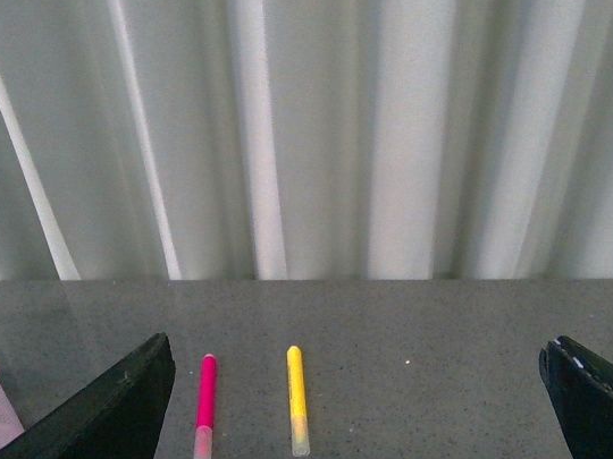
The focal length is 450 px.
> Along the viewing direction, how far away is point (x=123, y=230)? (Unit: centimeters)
about 66.5 cm
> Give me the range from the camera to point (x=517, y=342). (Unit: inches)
about 20.2 in
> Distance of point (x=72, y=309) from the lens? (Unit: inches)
about 23.5 in
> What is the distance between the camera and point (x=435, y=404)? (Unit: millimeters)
about 438 mm
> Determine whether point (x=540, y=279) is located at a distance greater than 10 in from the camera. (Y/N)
Y
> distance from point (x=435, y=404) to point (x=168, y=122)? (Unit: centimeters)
about 43.8 cm
